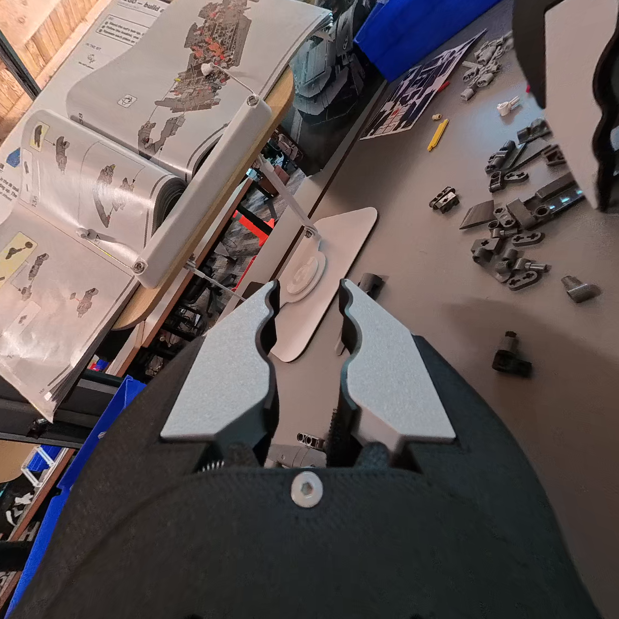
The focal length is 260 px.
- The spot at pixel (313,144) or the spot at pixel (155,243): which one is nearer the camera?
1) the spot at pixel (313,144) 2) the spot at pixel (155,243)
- 2
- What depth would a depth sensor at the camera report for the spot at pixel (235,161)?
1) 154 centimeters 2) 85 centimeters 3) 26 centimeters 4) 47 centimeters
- 3
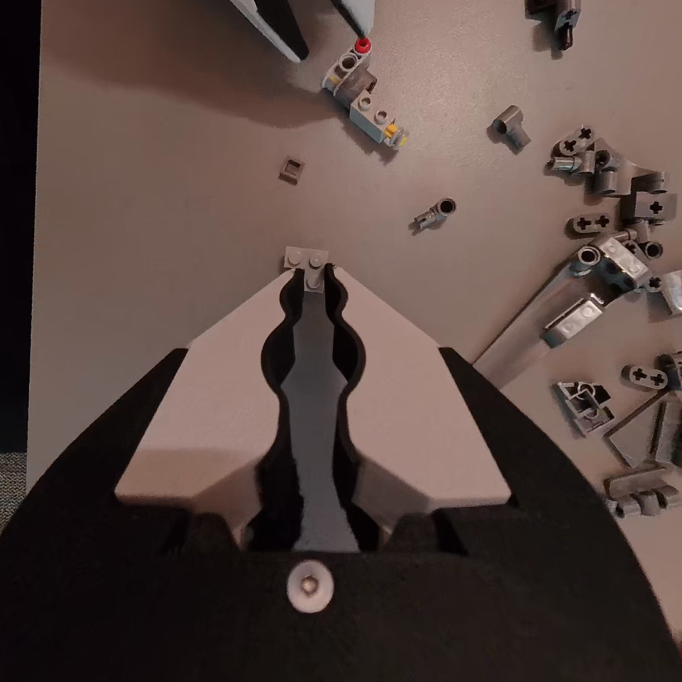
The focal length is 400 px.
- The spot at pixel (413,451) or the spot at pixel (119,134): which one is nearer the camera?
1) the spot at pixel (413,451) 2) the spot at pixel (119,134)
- 1
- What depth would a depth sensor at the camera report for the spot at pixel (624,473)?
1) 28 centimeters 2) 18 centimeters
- 2
